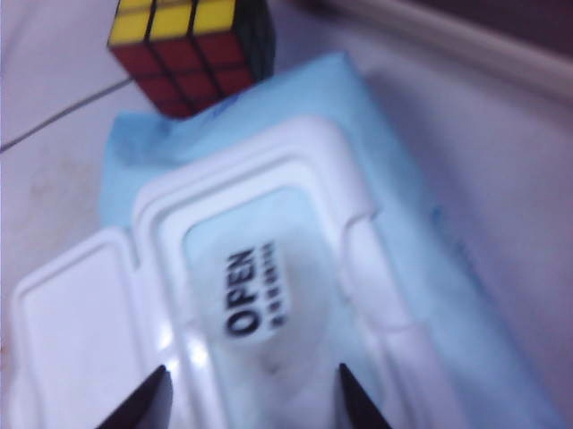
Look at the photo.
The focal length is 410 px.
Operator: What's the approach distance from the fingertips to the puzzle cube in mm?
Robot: about 120 millimeters
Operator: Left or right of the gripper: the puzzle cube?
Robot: left
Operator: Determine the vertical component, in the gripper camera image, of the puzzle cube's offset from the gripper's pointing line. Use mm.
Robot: up 49 millimeters
